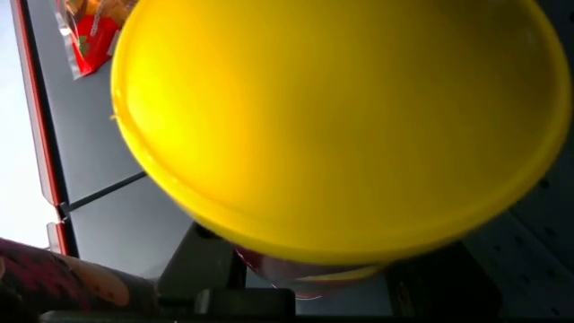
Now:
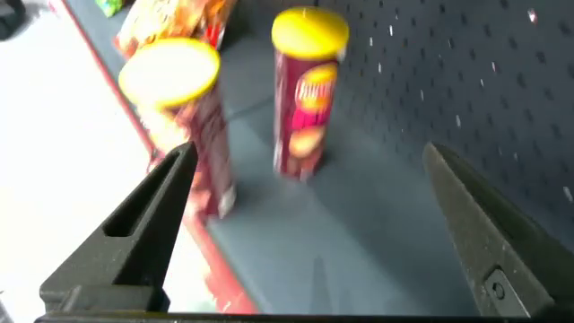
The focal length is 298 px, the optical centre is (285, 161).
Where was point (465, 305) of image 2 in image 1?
out of view
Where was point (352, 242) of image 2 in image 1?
out of view
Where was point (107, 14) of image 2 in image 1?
out of view
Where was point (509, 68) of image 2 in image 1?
out of view
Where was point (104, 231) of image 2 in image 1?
on the gripper
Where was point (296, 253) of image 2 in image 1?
out of view
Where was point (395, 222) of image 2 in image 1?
out of view
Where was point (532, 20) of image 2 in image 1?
out of view
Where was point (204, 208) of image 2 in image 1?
out of view
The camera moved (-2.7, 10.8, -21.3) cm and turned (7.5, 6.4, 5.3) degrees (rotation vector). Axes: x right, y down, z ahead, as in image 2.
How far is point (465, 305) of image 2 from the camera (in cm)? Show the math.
In image 1: out of view, so can't triangulate
Depth ≈ 32.6 cm
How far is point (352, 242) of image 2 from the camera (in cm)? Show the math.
In image 1: out of view, so can't triangulate
Depth ≈ 36.2 cm
